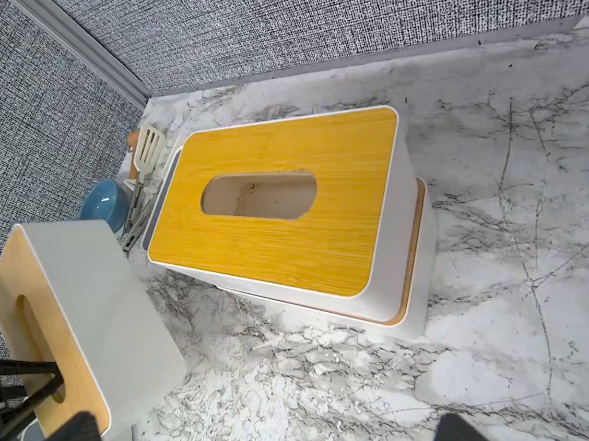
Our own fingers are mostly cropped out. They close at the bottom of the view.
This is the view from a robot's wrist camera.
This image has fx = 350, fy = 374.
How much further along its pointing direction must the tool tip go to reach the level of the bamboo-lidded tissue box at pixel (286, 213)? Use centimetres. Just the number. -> 18.8
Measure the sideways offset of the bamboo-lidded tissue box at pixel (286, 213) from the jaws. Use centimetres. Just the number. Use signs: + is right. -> 1.2
